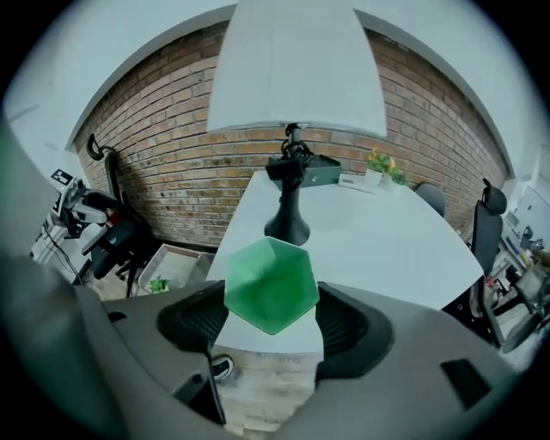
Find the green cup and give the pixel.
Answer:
(271, 283)

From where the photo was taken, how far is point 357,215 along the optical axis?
1.058 ft

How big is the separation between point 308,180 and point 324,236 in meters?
0.233

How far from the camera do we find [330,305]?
0.215 feet

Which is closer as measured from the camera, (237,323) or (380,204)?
(237,323)

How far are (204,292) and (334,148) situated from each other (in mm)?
666

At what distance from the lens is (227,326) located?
14.2 centimetres

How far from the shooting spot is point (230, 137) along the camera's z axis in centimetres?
52.8

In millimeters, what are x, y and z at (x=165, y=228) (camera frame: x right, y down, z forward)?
(-982, 88, 992)

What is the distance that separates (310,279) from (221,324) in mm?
70

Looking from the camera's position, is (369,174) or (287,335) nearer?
(287,335)

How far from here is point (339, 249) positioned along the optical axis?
24.0 cm

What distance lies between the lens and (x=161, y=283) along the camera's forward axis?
470 millimetres

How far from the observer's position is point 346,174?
58.7 cm

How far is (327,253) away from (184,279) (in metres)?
0.720

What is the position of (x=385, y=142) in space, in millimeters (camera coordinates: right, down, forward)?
(538, -367, 457)

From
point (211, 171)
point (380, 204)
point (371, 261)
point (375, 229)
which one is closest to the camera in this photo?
point (371, 261)

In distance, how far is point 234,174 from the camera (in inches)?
25.38
